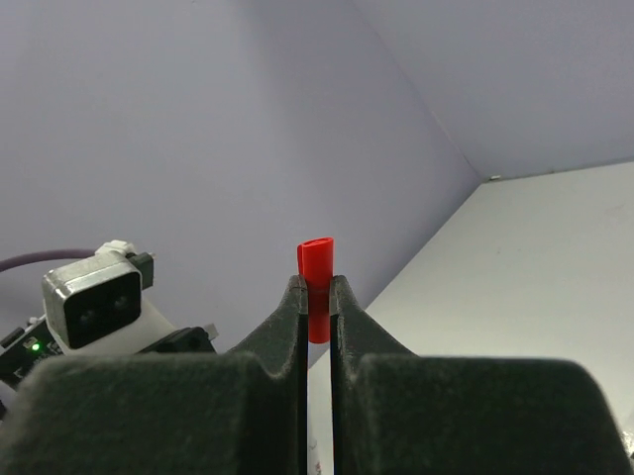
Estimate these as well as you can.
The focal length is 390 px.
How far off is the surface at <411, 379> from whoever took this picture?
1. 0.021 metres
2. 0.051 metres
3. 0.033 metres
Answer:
3
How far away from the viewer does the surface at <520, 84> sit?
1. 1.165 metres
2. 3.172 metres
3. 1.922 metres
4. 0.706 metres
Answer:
4
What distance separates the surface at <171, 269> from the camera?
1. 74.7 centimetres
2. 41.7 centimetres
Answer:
1
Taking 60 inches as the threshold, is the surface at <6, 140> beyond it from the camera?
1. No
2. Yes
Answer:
1
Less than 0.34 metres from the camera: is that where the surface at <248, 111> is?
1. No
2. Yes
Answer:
1
